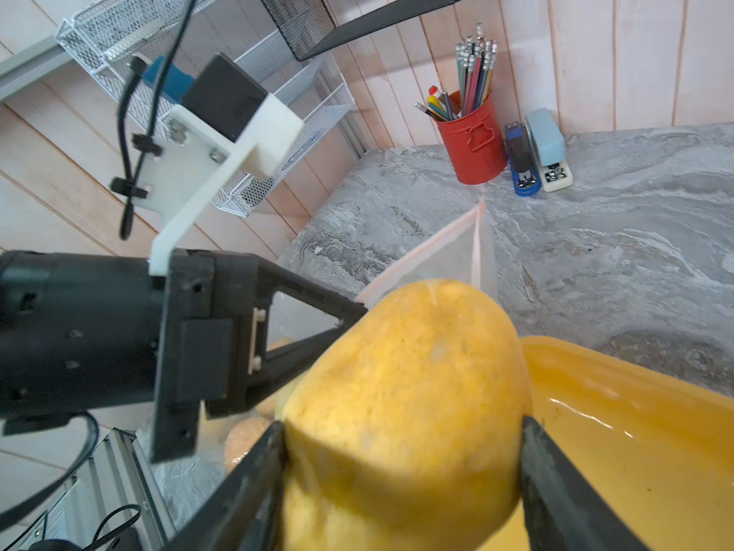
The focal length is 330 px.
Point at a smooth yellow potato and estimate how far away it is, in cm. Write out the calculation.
Pixel: (404, 411)
Opposite edges: (283, 415), (524, 415)
Apparent size = 524 - 283 = 241 px
Real size ≈ 6.2 cm
Depth = focal length × real size / apparent size = 330 × 6.2 / 241 = 8.5 cm
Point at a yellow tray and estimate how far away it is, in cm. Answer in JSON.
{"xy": [711, 473], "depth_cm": 23.4}
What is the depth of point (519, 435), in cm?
8.5
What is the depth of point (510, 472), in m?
0.081
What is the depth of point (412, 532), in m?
0.073
